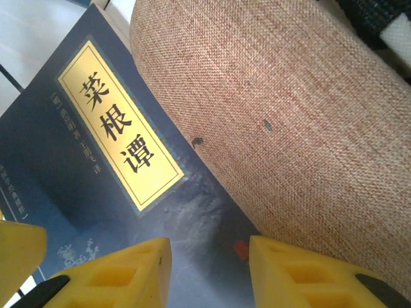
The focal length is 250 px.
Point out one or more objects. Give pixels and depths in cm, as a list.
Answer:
- pencil case [289, 115]: 7.7 cm

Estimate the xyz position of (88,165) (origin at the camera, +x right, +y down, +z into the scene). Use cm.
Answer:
(-6.3, 0.5, 13.6)

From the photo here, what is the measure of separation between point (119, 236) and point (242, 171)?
76 mm

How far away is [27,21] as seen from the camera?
0.544ft

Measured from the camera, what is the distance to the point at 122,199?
128 millimetres

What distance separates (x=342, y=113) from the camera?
7.1cm

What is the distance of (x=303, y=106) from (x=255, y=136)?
1.7cm

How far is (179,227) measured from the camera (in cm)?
11.6

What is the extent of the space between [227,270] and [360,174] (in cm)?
6.7

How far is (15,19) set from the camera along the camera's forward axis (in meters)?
0.170

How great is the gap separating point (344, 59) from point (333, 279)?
2.31 inches

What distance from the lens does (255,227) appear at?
9.6 cm

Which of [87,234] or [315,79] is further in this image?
[87,234]

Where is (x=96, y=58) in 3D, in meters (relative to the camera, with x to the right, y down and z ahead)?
(-0.059, -0.053, 0.136)

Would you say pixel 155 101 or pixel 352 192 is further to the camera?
pixel 155 101

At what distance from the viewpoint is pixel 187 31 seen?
0.088 metres

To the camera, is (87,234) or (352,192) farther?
(87,234)

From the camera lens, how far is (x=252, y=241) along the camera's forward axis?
87mm
